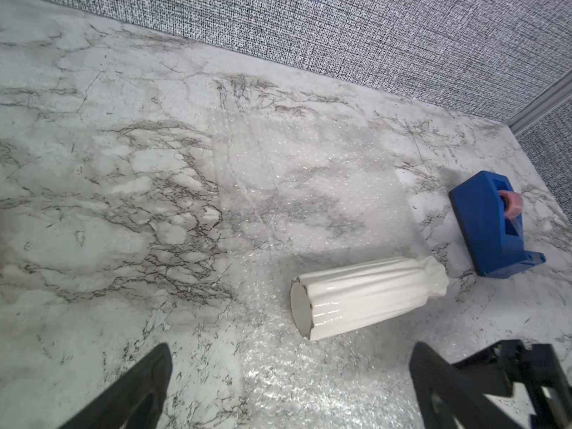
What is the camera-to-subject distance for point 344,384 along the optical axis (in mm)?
240

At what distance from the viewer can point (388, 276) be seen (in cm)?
25.1

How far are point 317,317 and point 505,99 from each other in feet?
2.464

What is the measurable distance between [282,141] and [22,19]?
35.1 cm

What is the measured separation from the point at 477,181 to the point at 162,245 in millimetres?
463

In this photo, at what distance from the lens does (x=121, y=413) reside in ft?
0.216

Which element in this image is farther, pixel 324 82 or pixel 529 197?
pixel 529 197

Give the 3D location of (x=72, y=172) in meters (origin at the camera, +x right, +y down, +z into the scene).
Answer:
(-0.215, -0.040, 0.240)

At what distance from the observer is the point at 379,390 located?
0.248m

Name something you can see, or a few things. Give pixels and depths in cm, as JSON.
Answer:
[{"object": "bubble wrap", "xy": [307, 185], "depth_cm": 33.1}, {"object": "white ribbed vase", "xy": [366, 297], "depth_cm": 23.1}, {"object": "blue tape dispenser", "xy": [492, 227], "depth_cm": 35.7}]

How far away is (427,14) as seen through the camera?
0.439 m

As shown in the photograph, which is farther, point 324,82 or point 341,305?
point 324,82

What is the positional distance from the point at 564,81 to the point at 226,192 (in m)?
0.840

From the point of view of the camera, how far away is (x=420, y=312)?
304 mm

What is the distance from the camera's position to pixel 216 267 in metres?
0.247

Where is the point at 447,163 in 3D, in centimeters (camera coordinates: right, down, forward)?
(31.2, -9.2, 46.7)

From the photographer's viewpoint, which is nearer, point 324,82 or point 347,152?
point 347,152

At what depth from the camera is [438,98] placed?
1.882ft
